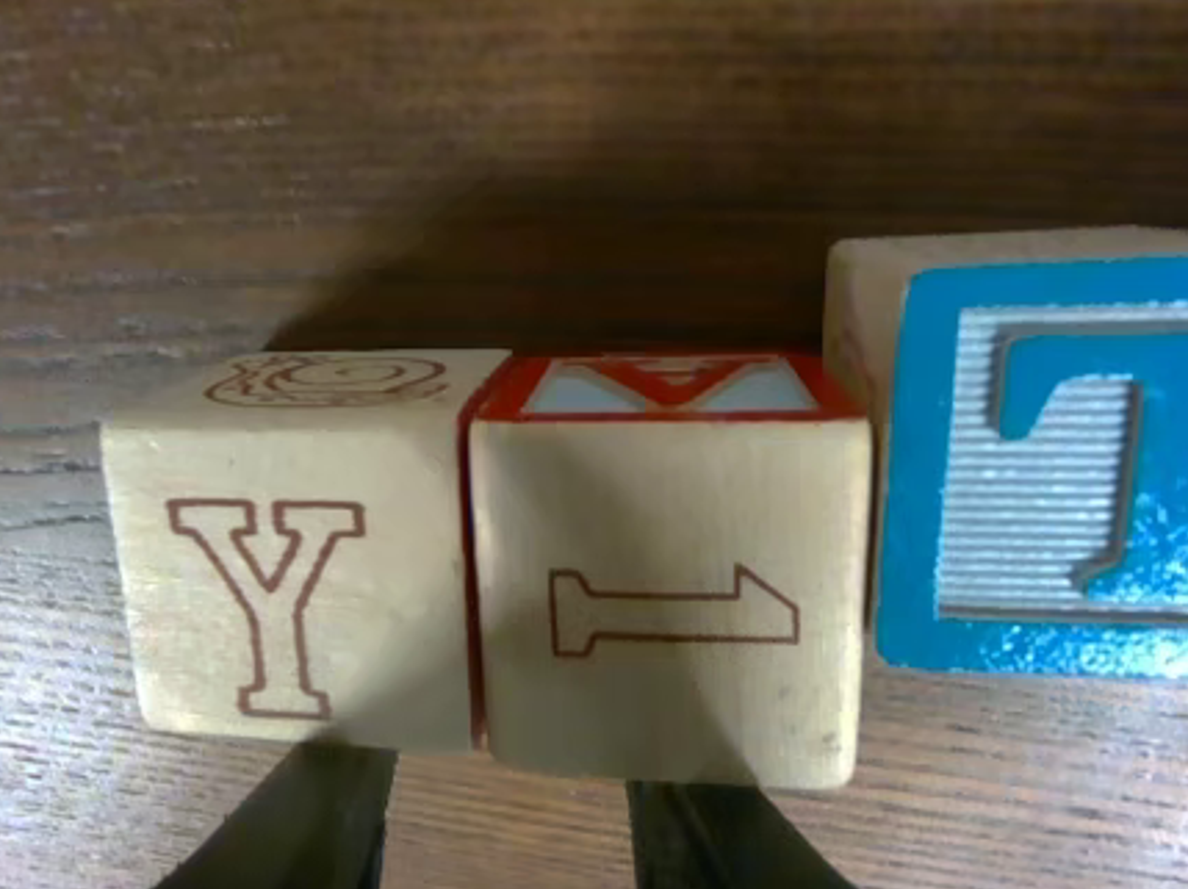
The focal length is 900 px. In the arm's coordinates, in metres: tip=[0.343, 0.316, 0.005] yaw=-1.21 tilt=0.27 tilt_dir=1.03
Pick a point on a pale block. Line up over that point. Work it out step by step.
Pale block: at (281, 466)
Where the gripper would land: (521, 679)
Offset right in the image ≈ -0.015 m
Offset up in the image ≈ 0.034 m
Image right, in the arm's axes = (cos(yaw), sin(yaw)) = (cos(-1.21), sin(-1.21)) = (0.353, -0.936)
Image up, in the arm's axes = (-sin(yaw), cos(yaw)) = (0.936, 0.353)
Move = offset right × image right + offset up × image up = -0.015 × (0.353, -0.936) + 0.034 × (0.936, 0.353) = (0.027, 0.026) m
Target = tip + move = (0.343, 0.316) + (0.027, 0.026) = (0.370, 0.342) m
Length of the move = √(0.027² + 0.026²) = 0.037 m
Lined up to begin with (within 0.02 m)? 0.037 ≥ 0.02, so no
